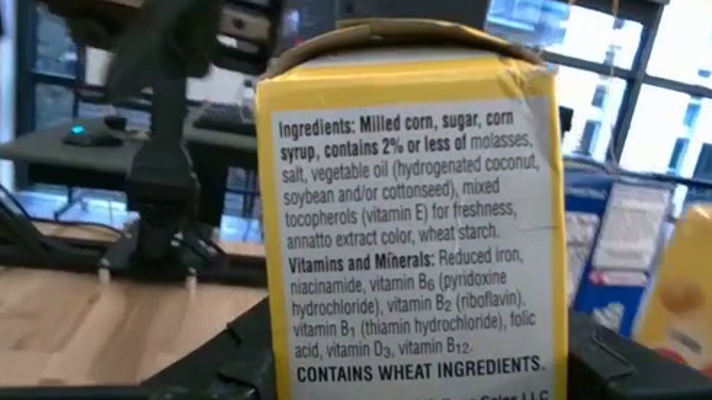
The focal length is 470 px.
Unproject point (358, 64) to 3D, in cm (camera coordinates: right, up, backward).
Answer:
(0.0, 2.0, -6.9)

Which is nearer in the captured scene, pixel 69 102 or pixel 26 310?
pixel 26 310

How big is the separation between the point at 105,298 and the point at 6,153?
21.39 inches

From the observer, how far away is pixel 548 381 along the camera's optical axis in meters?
0.07

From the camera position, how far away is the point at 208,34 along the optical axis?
22.5cm

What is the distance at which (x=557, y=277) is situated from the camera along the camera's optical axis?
6.5cm

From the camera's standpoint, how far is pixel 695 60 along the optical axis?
360.9 cm

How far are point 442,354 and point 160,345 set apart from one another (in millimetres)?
488

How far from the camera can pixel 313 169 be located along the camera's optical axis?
0.214 feet

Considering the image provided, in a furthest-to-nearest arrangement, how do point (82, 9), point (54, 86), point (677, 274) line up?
1. point (54, 86)
2. point (82, 9)
3. point (677, 274)

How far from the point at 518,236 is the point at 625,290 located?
0.21 m

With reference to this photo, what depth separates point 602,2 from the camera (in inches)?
136.03

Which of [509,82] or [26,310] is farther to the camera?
[26,310]

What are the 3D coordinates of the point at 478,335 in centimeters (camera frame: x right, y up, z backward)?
(1.7, -1.9, -6.6)

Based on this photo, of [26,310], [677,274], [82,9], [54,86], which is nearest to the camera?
[677,274]

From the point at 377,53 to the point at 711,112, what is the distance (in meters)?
4.63

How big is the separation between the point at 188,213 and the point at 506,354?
2.027ft

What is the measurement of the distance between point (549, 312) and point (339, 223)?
32 millimetres

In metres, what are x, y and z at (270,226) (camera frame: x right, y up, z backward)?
(-0.012, -0.004, -0.066)

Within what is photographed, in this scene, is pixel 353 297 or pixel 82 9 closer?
pixel 353 297

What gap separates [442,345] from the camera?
66 millimetres

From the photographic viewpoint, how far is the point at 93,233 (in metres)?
0.70

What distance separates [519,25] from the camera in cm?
342.8
